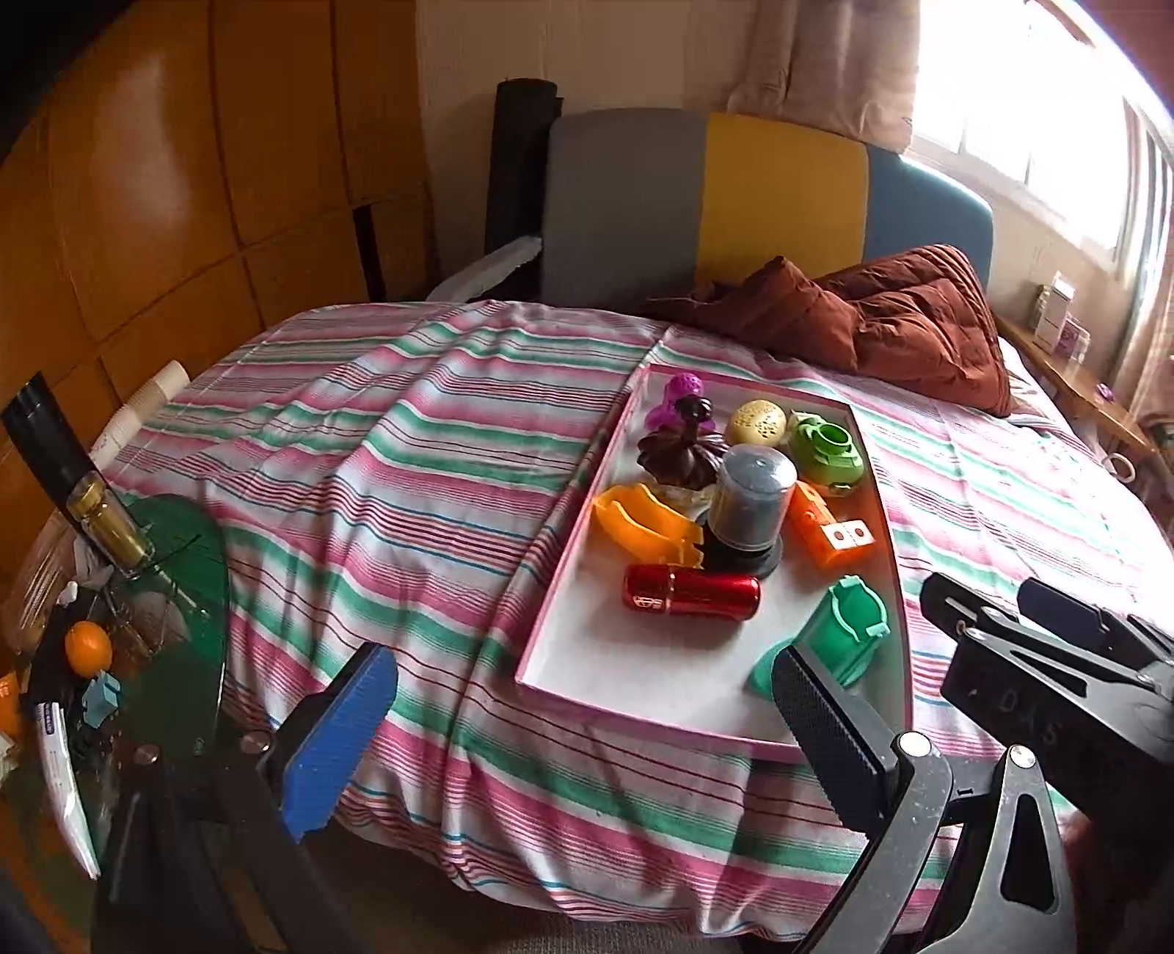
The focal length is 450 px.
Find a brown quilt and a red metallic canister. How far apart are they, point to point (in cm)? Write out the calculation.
Brown quilt: at (907, 319), depth ~ 43.1 cm
Red metallic canister: at (654, 588), depth ~ 22.2 cm
Offset across the image ~ 47.8 cm
Depth offset = 43.1 - 22.2 = 20.9 cm
Distance = sqrt(offset across the image**2 + depth offset**2) = sqrt(47.8**2 + 20.9**2) = 52.2 cm
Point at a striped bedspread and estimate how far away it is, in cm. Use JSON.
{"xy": [393, 468], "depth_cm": 33.9}
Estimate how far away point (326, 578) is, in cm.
24.9
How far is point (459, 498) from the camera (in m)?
0.312
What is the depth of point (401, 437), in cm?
36.5
